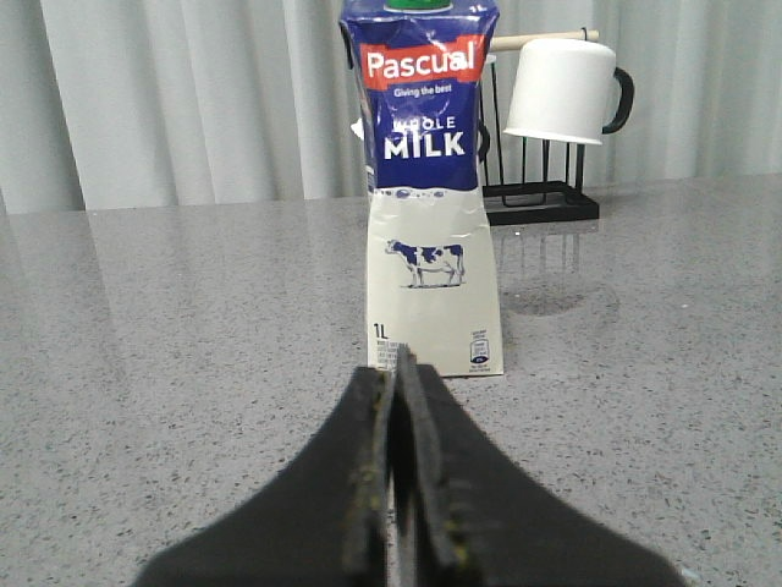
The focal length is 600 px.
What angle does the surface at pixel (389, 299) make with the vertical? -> Roughly 6 deg.
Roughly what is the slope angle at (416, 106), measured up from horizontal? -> Roughly 78 deg.
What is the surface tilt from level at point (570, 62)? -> Roughly 86 deg.
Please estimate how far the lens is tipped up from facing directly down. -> Roughly 68 deg.
